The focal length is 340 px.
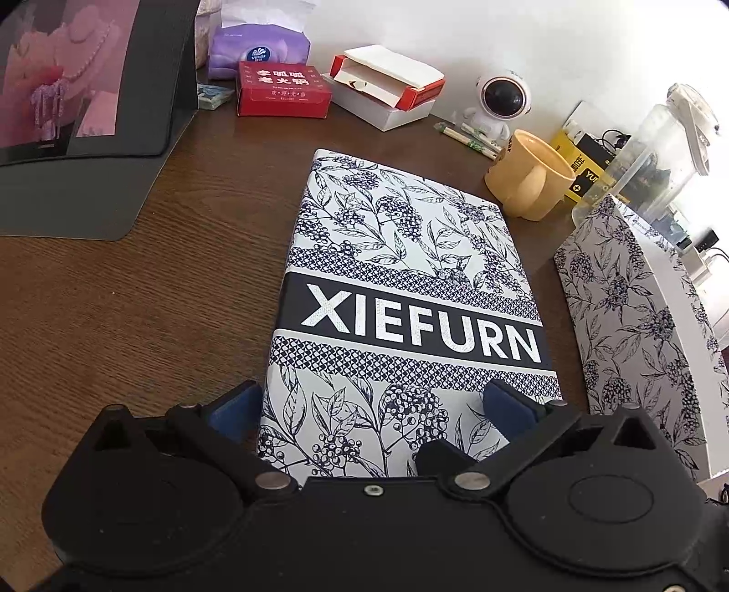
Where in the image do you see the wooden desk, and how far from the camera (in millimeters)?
(137, 319), 165 millimeters

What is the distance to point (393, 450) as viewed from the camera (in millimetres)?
128

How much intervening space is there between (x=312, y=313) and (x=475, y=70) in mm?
453

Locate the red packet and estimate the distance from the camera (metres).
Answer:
(283,91), 0.296 metres

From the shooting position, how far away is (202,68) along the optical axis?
347 millimetres

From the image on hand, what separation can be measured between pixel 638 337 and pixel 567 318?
0.09m

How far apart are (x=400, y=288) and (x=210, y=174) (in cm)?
19.0

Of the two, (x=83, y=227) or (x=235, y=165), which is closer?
(x=83, y=227)

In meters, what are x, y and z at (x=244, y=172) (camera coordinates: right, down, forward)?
(-0.106, -0.110, 0.255)

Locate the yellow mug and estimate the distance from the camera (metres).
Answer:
[529,182], 0.296 metres

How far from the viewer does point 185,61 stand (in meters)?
0.21

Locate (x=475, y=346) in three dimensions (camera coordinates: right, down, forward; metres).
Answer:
(0.055, 0.022, 0.173)

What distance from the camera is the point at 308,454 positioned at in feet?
0.38

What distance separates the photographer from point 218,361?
0.561ft

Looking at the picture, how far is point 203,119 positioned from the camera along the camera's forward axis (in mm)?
283

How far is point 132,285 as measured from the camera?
17.4cm

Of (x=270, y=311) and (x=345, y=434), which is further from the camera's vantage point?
(x=270, y=311)

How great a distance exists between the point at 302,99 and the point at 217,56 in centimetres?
15.0

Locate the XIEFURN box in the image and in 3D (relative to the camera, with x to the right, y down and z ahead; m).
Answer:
(410, 310), at (0.020, 0.003, 0.173)

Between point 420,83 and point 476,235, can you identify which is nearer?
point 476,235

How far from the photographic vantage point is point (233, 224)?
8.79 inches
